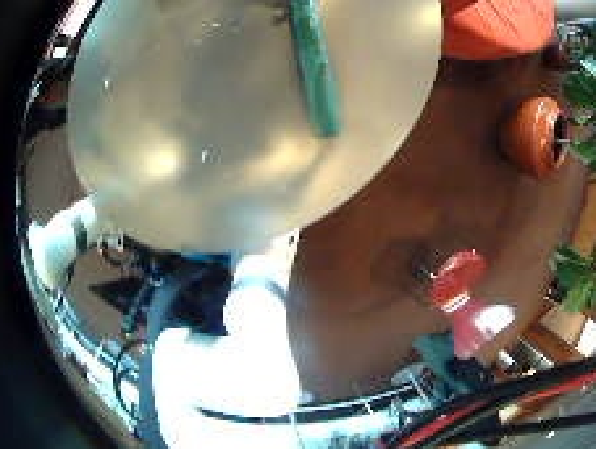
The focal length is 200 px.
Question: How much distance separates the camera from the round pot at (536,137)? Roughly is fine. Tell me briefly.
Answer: 54 cm or so.

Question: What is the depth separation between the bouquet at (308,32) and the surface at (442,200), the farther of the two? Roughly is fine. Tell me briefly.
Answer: My estimate is 94 cm.

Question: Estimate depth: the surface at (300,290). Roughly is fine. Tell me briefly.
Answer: 139 cm or so.

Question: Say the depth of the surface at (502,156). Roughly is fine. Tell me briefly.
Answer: I'd estimate 100 cm.

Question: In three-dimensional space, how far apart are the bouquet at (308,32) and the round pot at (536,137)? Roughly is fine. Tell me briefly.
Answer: Approximately 155 cm.

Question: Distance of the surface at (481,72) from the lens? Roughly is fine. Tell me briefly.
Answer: Depth: 73 cm.

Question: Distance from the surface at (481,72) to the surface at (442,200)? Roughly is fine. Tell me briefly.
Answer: Roughly 110 cm in a straight line.

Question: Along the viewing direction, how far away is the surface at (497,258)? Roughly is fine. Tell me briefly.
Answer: Depth: 147 cm.

